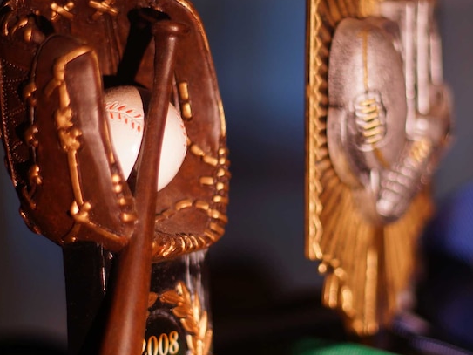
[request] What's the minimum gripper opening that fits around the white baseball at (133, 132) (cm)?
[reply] 2.6 cm
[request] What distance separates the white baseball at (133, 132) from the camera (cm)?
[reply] 28.2 cm
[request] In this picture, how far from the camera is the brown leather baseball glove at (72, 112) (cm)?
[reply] 26.9 cm
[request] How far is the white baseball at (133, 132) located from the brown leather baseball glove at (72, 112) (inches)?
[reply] 0.7 in
